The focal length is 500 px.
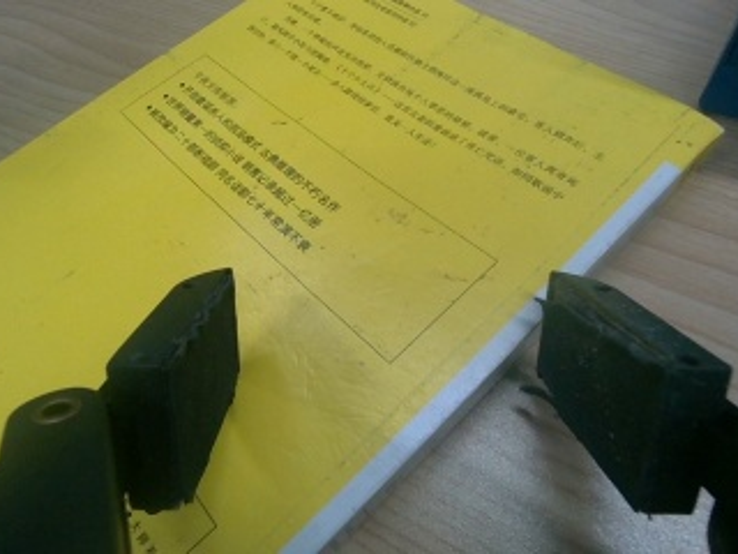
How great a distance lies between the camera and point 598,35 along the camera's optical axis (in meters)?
0.18

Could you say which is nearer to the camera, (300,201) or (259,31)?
(300,201)

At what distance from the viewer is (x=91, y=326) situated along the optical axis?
10.0cm

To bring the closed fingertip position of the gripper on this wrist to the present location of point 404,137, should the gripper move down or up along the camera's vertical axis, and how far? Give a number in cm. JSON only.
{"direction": "up", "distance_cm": 4.6}

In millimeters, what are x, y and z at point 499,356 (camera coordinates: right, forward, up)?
(26, 102, -16)

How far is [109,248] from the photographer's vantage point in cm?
11.3

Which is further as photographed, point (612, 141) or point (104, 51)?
point (104, 51)

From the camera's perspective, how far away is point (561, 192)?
121 mm

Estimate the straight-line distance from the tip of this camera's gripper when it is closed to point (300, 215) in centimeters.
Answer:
3.4

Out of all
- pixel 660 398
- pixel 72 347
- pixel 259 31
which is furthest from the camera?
pixel 259 31

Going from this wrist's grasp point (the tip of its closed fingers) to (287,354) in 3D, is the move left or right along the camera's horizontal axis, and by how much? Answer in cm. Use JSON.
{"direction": "left", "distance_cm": 1.9}

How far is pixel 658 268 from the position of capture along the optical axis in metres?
0.12

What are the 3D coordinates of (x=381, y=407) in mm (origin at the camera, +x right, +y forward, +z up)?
(2, 98, -25)

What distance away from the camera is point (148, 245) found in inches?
4.40

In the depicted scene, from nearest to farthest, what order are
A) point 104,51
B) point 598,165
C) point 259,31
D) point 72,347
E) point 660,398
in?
point 660,398 → point 72,347 → point 598,165 → point 259,31 → point 104,51

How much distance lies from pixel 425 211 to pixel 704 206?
7.4 cm

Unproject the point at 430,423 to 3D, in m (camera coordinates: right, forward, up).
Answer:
(0.012, 0.096, -0.028)

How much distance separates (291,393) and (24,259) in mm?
76

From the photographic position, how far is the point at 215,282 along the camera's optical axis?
8.5cm

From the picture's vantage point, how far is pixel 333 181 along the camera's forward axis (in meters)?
0.13

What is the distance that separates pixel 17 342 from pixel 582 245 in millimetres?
118

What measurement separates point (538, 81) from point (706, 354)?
10.0 centimetres

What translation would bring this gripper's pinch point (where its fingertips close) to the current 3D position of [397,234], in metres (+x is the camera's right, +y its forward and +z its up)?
(0.003, 0.000, 0.018)

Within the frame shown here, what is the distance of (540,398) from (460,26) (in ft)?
0.38

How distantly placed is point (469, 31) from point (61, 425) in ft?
0.49

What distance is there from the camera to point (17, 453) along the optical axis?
0.177 ft

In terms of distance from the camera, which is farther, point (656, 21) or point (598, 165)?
point (656, 21)
